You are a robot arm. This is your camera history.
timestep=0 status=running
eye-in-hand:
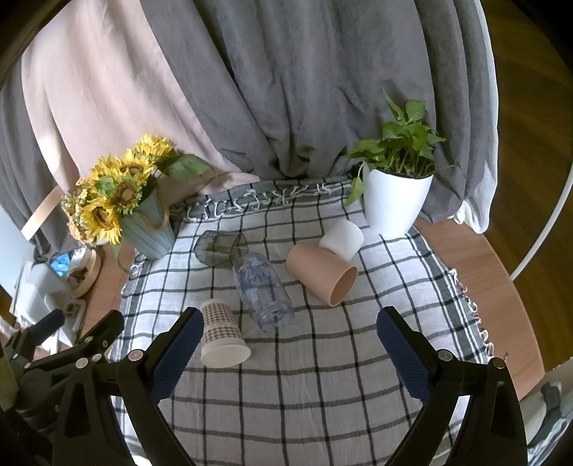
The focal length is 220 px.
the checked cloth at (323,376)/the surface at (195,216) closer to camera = the checked cloth at (323,376)
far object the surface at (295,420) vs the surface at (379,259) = the surface at (379,259)
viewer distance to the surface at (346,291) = 15.1 inches
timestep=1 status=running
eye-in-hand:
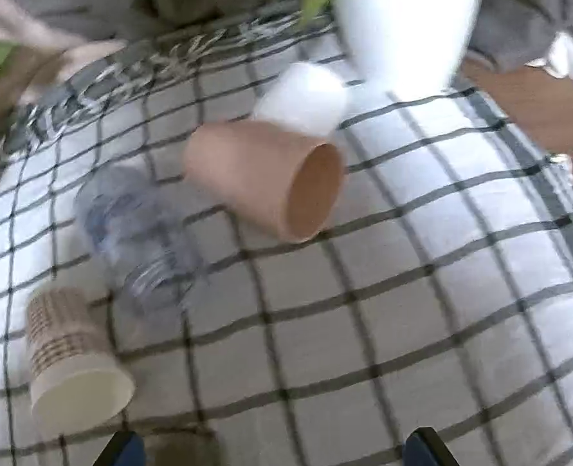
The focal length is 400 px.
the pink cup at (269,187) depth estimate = 10.4 inches
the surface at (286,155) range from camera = 10.4 inches
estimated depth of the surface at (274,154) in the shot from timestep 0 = 21.0 inches
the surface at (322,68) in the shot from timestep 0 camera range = 13.1 inches
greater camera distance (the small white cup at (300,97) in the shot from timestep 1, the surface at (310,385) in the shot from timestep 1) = the small white cup at (300,97) in the shot from timestep 1
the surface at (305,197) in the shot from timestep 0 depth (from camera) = 23.1 inches
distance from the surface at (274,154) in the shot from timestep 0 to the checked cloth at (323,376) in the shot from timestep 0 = 19.8 inches
